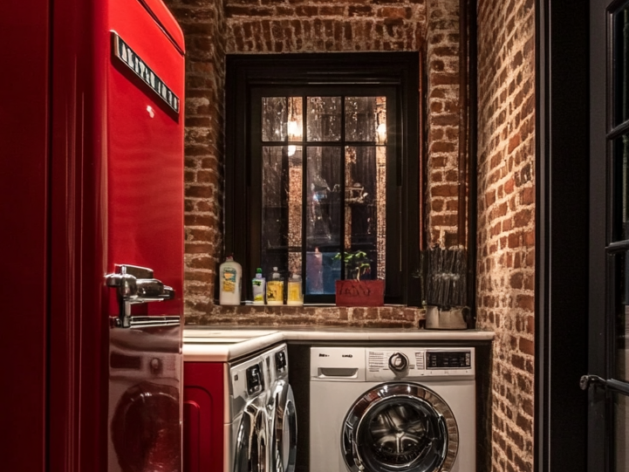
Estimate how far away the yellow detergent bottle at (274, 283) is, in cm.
348.2
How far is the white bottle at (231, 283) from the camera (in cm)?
335.2
